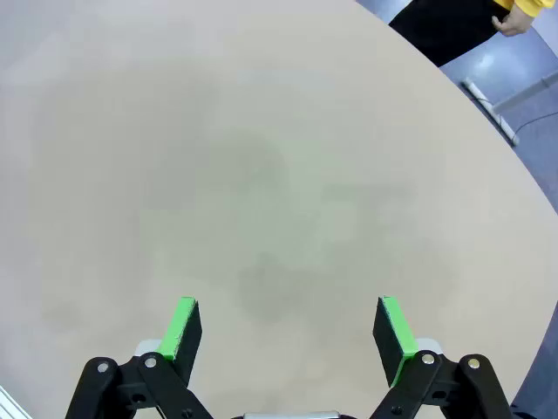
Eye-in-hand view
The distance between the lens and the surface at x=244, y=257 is 25.9 cm.
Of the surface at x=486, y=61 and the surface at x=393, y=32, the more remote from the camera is the surface at x=486, y=61.
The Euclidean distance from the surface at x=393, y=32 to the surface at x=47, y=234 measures 42.7 cm.
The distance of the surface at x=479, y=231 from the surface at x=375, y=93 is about 19.0 cm.
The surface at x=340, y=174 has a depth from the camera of 28.4 cm.
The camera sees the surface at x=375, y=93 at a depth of 30.3 cm.
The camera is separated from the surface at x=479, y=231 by 30.7 cm.
